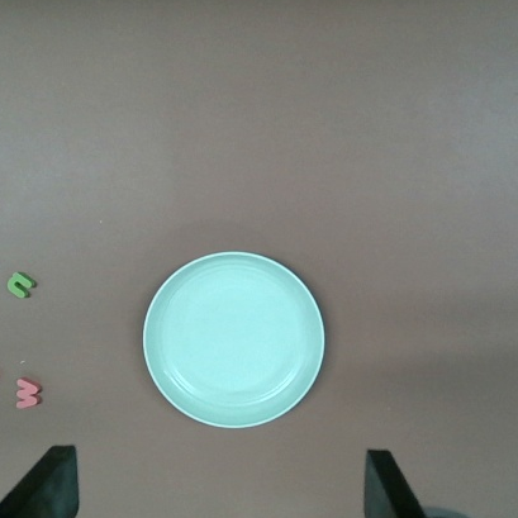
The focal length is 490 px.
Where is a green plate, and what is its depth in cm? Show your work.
Location: (232, 340)
Endpoints: (143, 340), (324, 340)
Apparent size = 324 - 143 = 181 px
Real size ≈ 20.0 cm
Distance from the camera = focal length * real size / apparent size = 490 * 20.0 / 181 = 54.1 cm
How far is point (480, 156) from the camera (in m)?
0.530
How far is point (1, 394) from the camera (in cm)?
57.9
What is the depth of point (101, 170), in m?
0.539
